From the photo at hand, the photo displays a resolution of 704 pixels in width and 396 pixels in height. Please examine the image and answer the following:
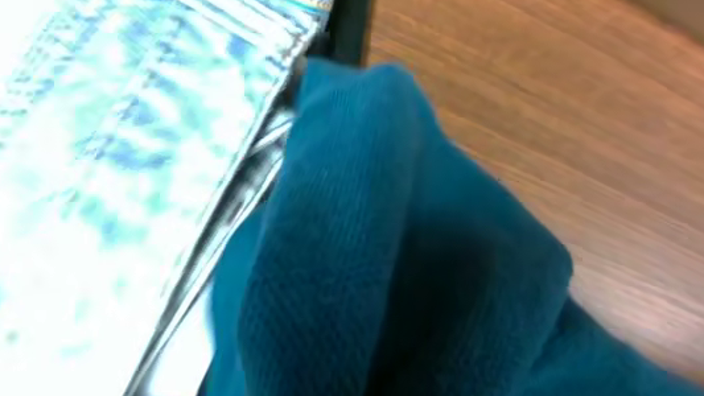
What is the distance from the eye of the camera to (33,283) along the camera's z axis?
0.405 ft

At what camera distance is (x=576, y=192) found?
0.796 ft

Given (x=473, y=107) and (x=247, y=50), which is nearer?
(x=247, y=50)

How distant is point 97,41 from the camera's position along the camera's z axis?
0.424 ft

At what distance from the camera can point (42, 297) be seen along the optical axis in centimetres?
12.4

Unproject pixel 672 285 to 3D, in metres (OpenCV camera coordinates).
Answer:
(0.186, 0.051, 0.257)

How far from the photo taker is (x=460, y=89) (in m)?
0.227

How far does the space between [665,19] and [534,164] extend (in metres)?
0.113

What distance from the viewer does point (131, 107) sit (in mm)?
131

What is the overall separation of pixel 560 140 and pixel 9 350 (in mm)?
258

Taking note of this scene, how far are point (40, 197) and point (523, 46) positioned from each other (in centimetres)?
23.2

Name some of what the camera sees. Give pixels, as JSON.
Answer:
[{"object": "bunched blue fabric", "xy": [408, 252]}]

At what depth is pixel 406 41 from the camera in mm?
221

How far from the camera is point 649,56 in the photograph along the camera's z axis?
249 millimetres

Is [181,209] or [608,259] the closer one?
[181,209]

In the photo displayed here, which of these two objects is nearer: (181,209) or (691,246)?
(181,209)

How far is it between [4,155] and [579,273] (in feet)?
0.876

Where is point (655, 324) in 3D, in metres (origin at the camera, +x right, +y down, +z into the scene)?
(0.175, 0.072, 0.255)
